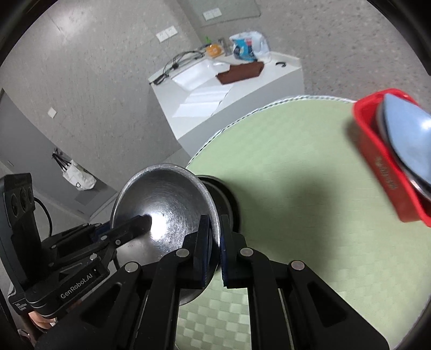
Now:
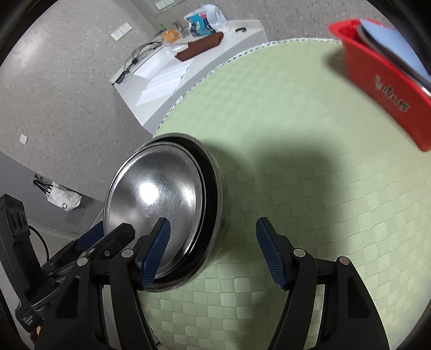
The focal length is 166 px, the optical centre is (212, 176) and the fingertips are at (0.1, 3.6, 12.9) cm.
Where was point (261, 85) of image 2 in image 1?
[287, 142]
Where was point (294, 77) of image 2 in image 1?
[313, 140]
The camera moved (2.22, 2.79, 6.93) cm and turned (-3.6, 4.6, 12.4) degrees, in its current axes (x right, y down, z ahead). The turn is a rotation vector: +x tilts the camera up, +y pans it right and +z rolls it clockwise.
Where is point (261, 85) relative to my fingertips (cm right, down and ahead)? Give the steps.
Match in image 1: (287, 142)
Lens distortion: too large to triangulate
Estimated depth ~ 20.6 cm
Right of the camera ~ 7.2 cm
Down from the camera ~ -13.3 cm
Offset = (right, down, depth) - fingertips = (7.2, -13.3, 20.6) - (0.1, 3.6, 12.9) = (7.1, -16.9, 7.7) cm
Between the fingers? no
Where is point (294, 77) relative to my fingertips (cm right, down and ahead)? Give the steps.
Match in image 1: (313, 140)
Lens distortion: too large to triangulate
Estimated depth ~ 18.5 cm
Right of the camera ~ 11.7 cm
Down from the camera ~ -14.1 cm
Offset = (right, down, depth) - fingertips = (11.7, -14.1, 18.5) - (0.1, 3.6, 12.9) = (11.6, -17.7, 5.6) cm
Between the fingers? no
